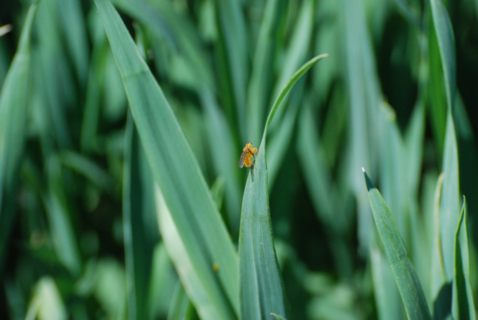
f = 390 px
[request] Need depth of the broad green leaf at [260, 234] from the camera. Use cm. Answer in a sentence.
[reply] In camera coordinates, the broad green leaf at [260, 234] has a depth of 11.9 cm.
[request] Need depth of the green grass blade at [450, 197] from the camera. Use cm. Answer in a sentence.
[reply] In camera coordinates, the green grass blade at [450, 197] has a depth of 14.0 cm.
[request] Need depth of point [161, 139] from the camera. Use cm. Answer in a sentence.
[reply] In camera coordinates, point [161, 139] has a depth of 13.1 cm.
